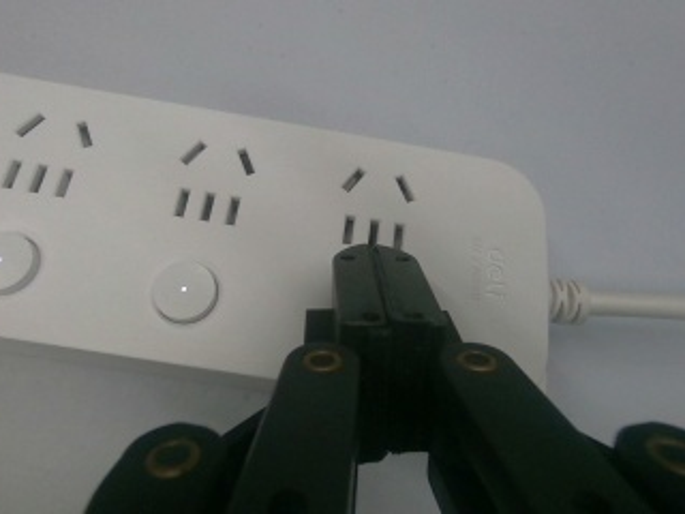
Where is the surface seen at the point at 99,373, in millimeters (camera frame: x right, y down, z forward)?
(-67, 32, 125)

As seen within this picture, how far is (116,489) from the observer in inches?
1.98

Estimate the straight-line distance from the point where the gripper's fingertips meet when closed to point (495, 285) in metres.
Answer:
0.03

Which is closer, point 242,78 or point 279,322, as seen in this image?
point 279,322

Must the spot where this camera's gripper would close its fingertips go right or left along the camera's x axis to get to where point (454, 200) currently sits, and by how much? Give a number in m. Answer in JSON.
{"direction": "right", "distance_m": 0.026}

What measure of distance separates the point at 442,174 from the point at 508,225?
2.1 centimetres

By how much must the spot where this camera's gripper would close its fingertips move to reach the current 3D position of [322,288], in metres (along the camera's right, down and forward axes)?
(-0.008, 0.001, -0.004)

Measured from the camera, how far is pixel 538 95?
179mm

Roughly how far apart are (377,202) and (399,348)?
53 millimetres

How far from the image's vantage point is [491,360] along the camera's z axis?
0.07 m

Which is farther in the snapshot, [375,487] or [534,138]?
[534,138]

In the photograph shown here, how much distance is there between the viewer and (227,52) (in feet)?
0.54

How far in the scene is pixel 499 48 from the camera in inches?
7.25

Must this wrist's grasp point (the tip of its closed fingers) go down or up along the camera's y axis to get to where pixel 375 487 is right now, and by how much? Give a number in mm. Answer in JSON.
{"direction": "down", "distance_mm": 55}

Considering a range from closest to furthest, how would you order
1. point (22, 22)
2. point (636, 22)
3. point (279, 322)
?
point (279, 322), point (22, 22), point (636, 22)

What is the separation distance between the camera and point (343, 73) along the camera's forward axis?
0.17 metres

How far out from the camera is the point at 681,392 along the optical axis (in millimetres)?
148

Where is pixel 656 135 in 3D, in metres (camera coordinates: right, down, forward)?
(0.118, -0.046, 0.181)

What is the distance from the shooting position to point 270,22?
17.3 cm

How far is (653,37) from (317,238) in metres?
0.18

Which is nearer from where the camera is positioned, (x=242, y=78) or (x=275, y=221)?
(x=275, y=221)

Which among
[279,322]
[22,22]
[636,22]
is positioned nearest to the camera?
[279,322]

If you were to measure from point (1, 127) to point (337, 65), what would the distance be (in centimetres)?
10.9

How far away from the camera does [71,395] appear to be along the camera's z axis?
122 mm

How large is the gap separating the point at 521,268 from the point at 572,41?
12.5 cm

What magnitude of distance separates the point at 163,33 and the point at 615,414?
195 mm

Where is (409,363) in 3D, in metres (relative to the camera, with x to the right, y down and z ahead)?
(0.011, 0.017, 0.075)
